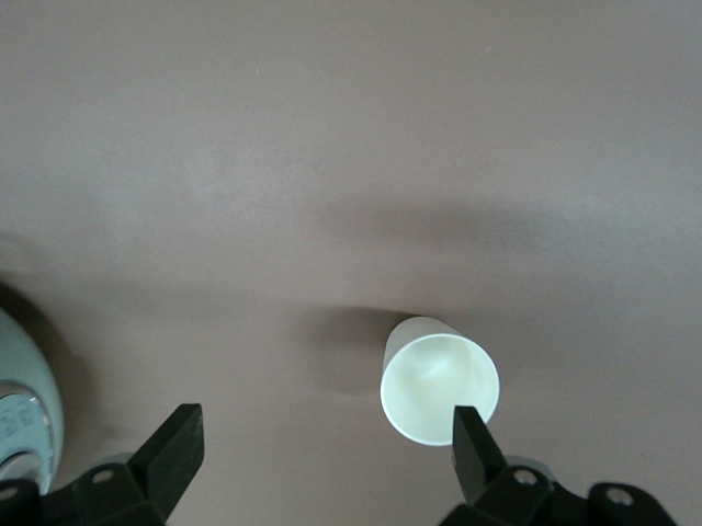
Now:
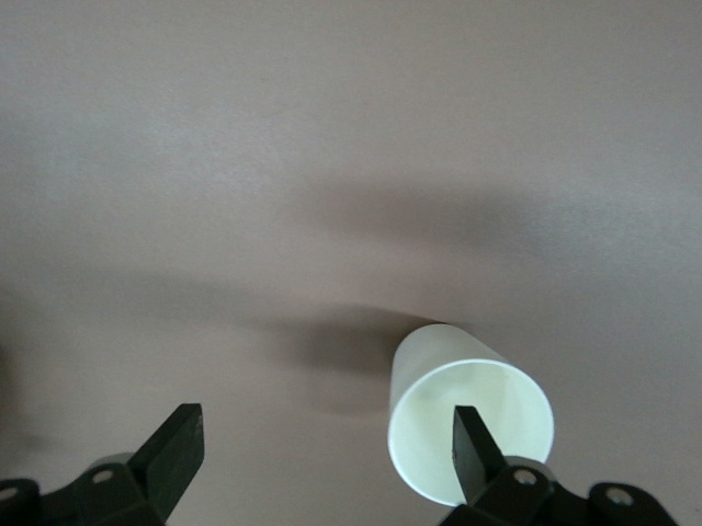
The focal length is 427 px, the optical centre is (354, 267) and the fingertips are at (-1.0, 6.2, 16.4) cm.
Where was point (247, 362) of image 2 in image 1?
[270, 355]
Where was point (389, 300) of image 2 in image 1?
[380, 299]
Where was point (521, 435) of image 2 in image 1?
[479, 397]
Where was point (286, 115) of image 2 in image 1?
[291, 167]
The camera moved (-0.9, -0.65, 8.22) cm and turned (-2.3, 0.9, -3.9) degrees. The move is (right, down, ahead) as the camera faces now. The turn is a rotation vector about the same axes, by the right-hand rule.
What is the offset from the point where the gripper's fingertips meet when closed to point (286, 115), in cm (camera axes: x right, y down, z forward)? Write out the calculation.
Match in image 1: (291, 167)
Lens distortion: small
Without the rotation = (291, 167) rotated by (2.3, -0.9, 3.9) degrees = (291, 144)
Disparity in y = 144 - 115 = 29 px
Pixels from centre = 144 - 267 = -123 px
Depth = (focal length * move down - pixels from centre * move ahead) / disparity = (427 * (-0.65) - (-123) * 8.22) / 29 = (-277.55 - (-1011.06)) / 29 = 733.51 / 29 = 25.3 cm
Right of the camera = (x - centre x) * depth / focal length = (286 - 354) * 25.3 / 427 = -4.0 cm
Down from the camera = (y - centre y) * depth / focal length = (115 - 267) * 25.3 / 427 = -9.0 cm
From the fingertips = (right, down, depth) - fingertips = (-4.0, -9.0, 25.3) - (-1.0, 6.2, 16.4) = (-3.0, -15.2, 8.9) cm
Would the fingertips close on that exact spot? no
